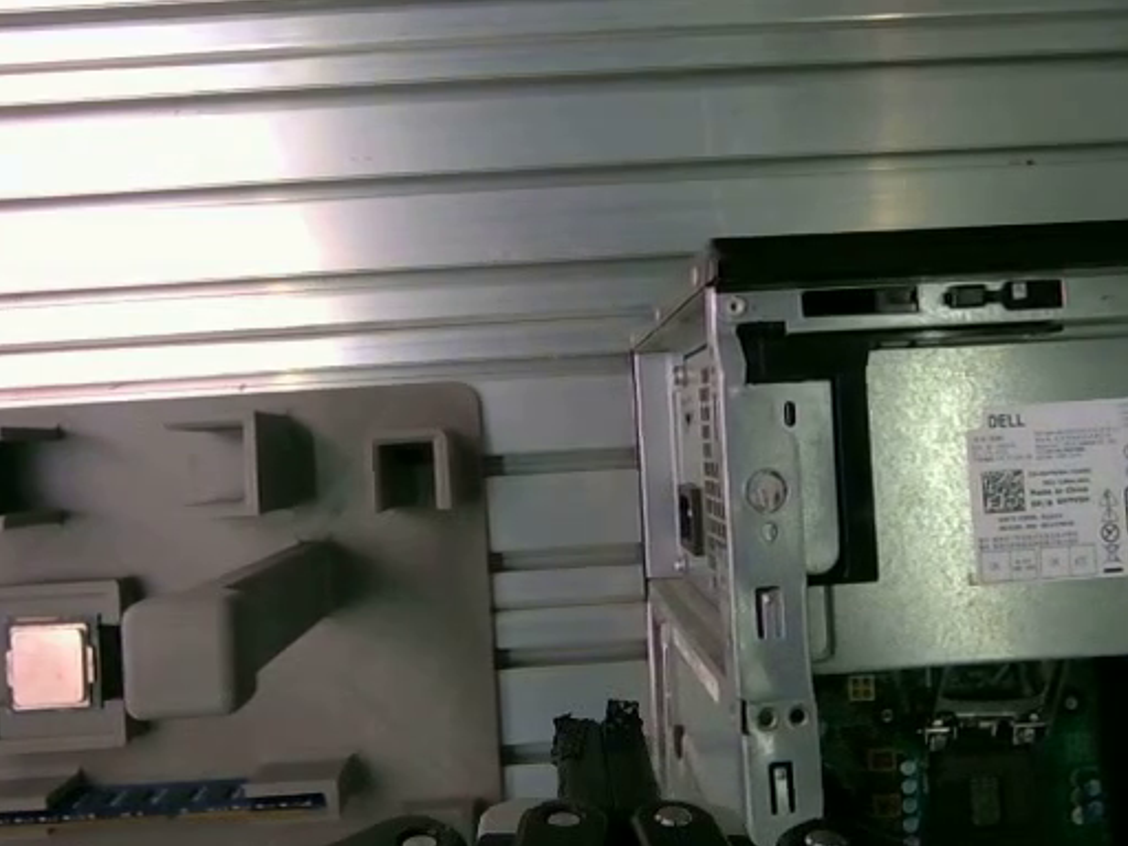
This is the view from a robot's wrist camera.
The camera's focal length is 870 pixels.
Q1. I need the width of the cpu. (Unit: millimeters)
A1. 33 mm

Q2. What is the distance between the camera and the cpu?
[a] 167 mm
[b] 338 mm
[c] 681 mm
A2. b

